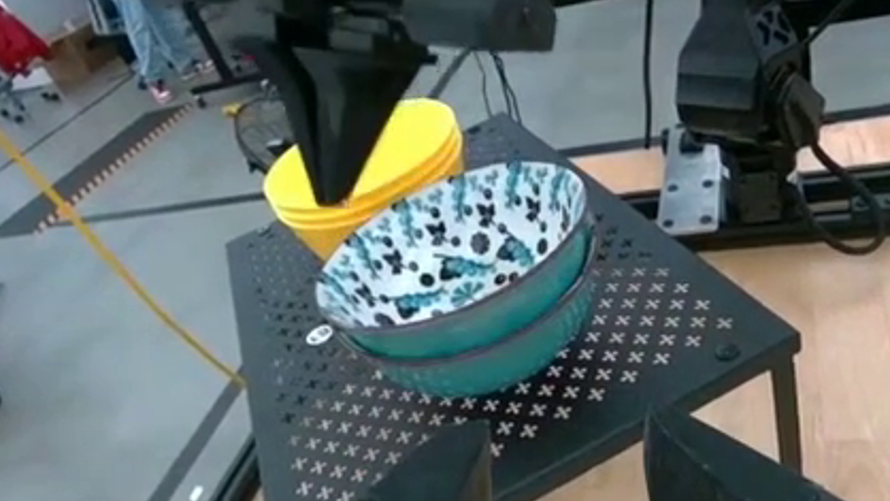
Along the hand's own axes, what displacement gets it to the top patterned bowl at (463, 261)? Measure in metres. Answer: 0.025 to the left, then 0.028 down, then 0.196 forward
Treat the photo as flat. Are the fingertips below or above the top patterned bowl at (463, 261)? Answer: below
